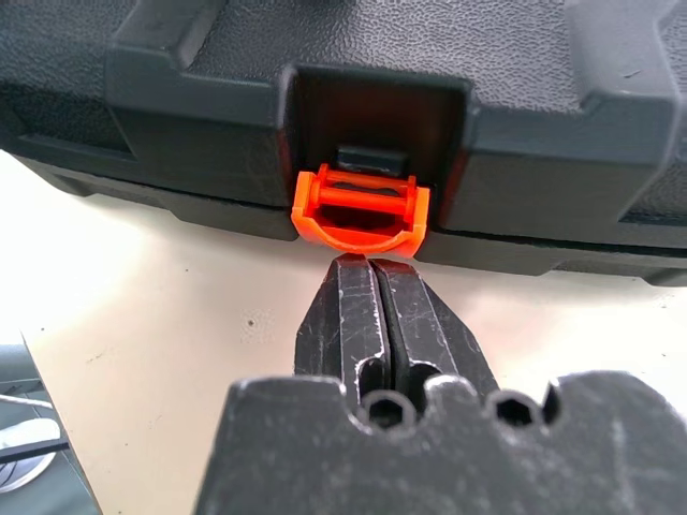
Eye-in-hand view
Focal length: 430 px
<question>For this image, determine the depth of the surface at (x=579, y=135). Tell me briefly.</question>
<answer>Approximately 7.2 centimeters.</answer>
<question>what depth is the surface at (x=594, y=18) at
Tell me briefly.</question>
<answer>Roughly 8.0 centimeters from the viewpoint.</answer>
<question>Which of the surface at (x=287, y=79) and the surface at (x=238, y=322) is the camera farther from? Answer in a sentence.</question>
<answer>That would be the surface at (x=238, y=322).</answer>
<question>Now find how far the surface at (x=293, y=115) is from the surface at (x=594, y=18). Tell me briefly.</question>
<answer>Around 6.0 centimeters, point to point.</answer>
<question>Work out how far the surface at (x=238, y=322) is from the surface at (x=412, y=324). Tell me briefly.</question>
<answer>Close to 7.7 centimeters.</answer>
<question>Guess how far the surface at (x=293, y=115) is from the lens. Tell me briefly.</question>
<answer>Roughly 8.7 centimeters from the viewpoint.</answer>
<question>Any idea how far the surface at (x=519, y=52) is from the surface at (x=579, y=135)? Tell me briefly.</question>
<answer>approx 2.0 centimeters</answer>
<question>How far back from the lens is the surface at (x=519, y=52)? Answer in a sentence.</question>
<answer>It's 7.8 centimeters away.</answer>
